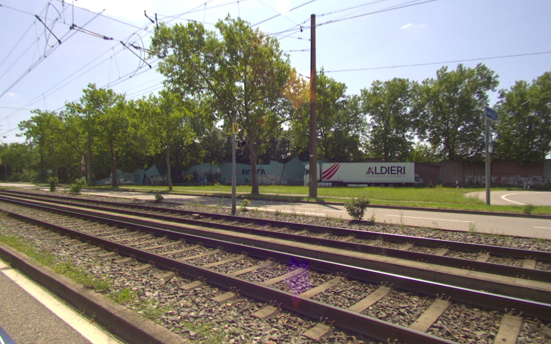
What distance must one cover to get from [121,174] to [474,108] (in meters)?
65.5

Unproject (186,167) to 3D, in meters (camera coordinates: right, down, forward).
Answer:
(-17.58, -0.94, 64.43)

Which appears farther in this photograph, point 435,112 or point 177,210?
point 435,112

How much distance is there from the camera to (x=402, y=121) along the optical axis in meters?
53.8

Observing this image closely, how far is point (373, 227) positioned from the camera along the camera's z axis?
29.9 feet

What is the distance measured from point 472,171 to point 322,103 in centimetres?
3729

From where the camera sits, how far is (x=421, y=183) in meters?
49.8

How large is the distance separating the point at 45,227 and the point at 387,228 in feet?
31.2

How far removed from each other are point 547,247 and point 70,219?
13443 mm

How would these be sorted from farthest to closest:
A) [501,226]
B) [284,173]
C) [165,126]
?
[284,173] > [165,126] > [501,226]

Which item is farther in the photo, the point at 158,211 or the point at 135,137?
the point at 135,137

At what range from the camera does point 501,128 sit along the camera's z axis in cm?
5159

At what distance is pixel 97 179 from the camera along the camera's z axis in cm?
7425

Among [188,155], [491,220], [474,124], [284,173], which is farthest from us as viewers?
[188,155]

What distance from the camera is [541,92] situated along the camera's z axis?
47783 mm

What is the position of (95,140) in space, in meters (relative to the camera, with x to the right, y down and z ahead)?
(-24.74, -4.25, 44.41)

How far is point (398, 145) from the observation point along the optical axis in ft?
182

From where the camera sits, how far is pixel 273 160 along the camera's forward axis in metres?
62.0

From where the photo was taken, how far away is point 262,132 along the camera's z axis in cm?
2521

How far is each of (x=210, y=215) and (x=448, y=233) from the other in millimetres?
7282

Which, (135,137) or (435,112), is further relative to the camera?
(435,112)

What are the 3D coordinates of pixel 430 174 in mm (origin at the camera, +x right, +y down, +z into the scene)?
(24588, 317, 53962)

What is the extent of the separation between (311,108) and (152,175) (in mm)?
49888
